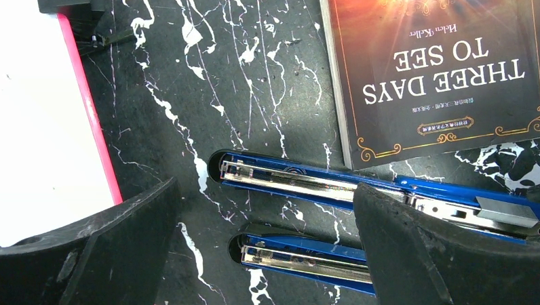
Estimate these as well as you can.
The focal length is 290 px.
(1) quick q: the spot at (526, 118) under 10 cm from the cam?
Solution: No
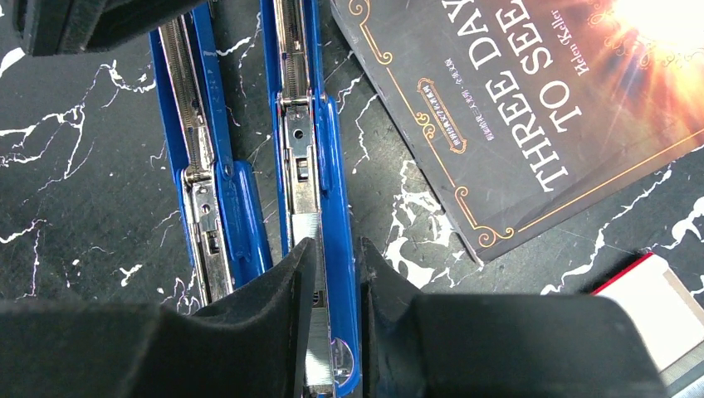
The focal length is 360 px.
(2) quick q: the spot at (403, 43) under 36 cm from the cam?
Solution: Yes
